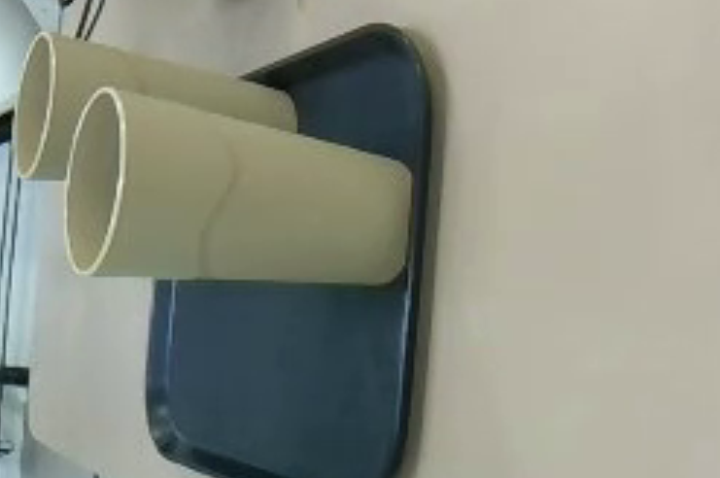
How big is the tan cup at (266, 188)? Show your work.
Actual span ≈ 16.7 cm
Endpoints: (68, 180), (409, 194)
Span in pixels = √((409 - 68)² + (194 - 180)²) = 341 px
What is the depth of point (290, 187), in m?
0.472
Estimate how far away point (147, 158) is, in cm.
43.5
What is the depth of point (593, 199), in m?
0.405
